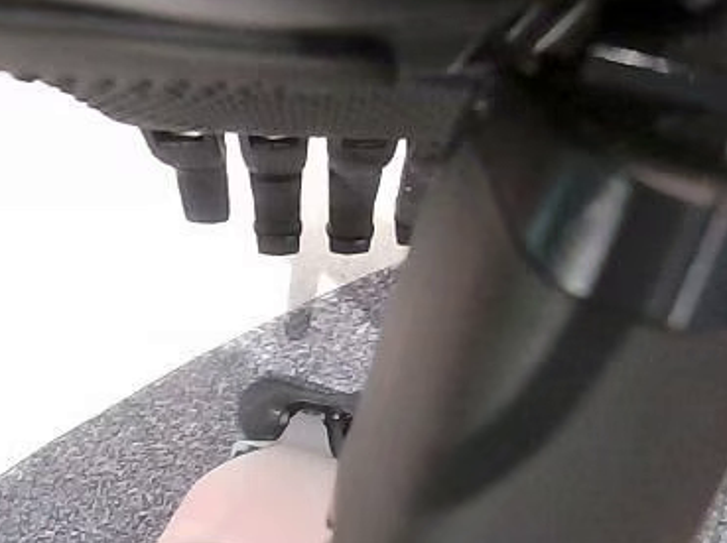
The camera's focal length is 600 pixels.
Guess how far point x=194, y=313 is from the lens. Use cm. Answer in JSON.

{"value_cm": 52.4}

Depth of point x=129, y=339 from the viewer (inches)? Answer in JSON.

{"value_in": 20.3}

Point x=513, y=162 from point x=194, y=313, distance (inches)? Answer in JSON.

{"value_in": 19.4}

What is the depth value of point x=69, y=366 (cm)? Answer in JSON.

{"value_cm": 50.7}

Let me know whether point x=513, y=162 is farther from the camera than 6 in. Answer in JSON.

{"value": false}

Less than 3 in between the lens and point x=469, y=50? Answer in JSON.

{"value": true}

